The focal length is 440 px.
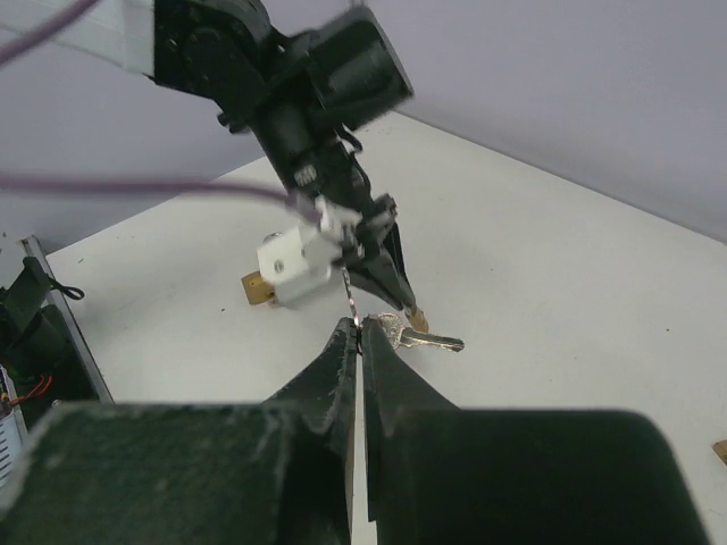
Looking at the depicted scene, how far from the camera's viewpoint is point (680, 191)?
61.1 centimetres

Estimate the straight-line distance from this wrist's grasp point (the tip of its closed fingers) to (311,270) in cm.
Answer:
11.0

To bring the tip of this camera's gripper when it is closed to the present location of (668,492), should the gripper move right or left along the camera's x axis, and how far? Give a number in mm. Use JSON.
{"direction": "right", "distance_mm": 23}

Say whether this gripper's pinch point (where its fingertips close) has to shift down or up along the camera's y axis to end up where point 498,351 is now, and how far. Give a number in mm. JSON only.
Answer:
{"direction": "down", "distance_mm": 66}

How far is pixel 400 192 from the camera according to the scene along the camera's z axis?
2.387ft

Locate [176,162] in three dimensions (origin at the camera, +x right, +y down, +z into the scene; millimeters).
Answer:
(-359, -215, 835)

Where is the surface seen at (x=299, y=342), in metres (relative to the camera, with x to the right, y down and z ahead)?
(-0.078, 0.078, 0.521)

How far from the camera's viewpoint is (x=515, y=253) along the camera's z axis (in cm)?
59.8

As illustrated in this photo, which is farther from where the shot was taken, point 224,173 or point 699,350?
point 224,173

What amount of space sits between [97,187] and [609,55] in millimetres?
827

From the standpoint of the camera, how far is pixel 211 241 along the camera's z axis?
677 millimetres

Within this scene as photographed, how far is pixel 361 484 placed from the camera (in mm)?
92

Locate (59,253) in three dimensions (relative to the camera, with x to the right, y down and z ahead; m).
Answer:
(-0.482, -0.035, 0.689)

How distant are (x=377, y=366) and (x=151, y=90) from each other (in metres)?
0.813

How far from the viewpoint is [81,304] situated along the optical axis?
60.1 centimetres

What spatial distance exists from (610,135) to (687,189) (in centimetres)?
12.8

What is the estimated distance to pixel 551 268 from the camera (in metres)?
0.573

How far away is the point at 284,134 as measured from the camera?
0.312 m

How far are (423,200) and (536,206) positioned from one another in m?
0.173

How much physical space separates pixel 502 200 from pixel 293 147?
459 millimetres

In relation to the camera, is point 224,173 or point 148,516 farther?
point 224,173

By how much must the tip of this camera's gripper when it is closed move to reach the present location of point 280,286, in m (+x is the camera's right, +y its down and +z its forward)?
(-0.049, -0.011, 0.111)

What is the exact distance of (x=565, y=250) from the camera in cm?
59.5

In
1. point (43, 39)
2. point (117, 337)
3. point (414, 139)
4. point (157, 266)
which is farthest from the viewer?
point (414, 139)

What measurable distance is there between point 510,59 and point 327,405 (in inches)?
30.49

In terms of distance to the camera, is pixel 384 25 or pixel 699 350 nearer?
pixel 699 350

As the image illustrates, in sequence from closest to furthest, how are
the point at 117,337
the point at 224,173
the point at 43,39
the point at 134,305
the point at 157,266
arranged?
the point at 43,39 < the point at 117,337 < the point at 134,305 < the point at 157,266 < the point at 224,173
